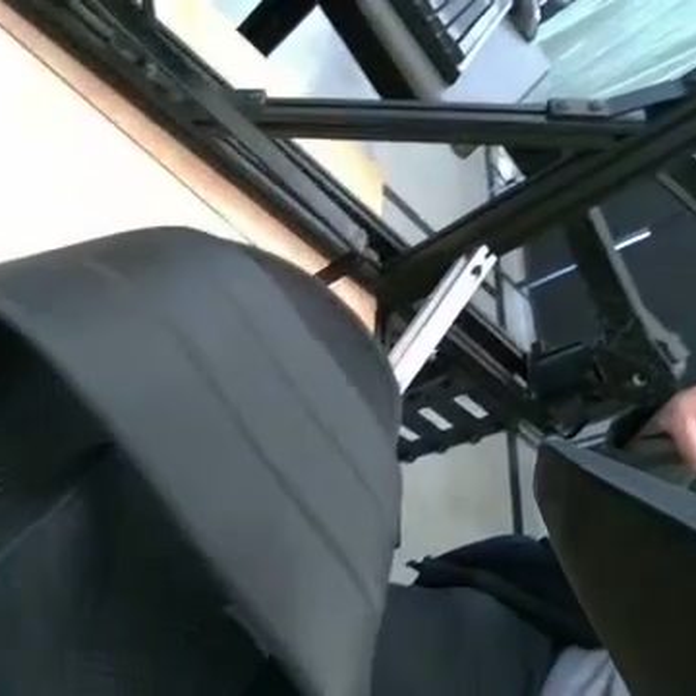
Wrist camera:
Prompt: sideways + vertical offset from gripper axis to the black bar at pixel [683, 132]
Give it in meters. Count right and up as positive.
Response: [0.253, 0.054]

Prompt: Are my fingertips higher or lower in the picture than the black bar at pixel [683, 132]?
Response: lower

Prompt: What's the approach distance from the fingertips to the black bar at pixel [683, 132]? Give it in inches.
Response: 13.0

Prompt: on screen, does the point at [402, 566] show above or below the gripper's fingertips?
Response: below

